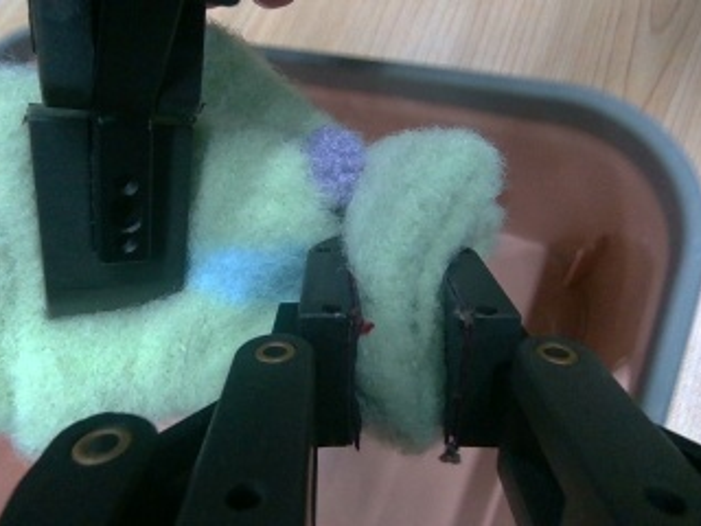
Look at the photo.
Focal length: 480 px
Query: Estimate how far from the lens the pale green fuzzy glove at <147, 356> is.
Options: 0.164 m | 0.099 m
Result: 0.099 m
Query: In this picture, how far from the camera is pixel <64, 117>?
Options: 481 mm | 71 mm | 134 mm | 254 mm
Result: 71 mm
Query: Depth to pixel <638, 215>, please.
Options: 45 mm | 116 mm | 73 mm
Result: 116 mm
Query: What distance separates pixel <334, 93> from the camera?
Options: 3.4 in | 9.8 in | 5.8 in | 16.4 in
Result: 5.8 in
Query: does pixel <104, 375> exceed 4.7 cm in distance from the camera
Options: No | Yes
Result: Yes
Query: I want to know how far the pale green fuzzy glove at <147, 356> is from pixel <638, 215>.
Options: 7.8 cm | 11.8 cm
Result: 11.8 cm
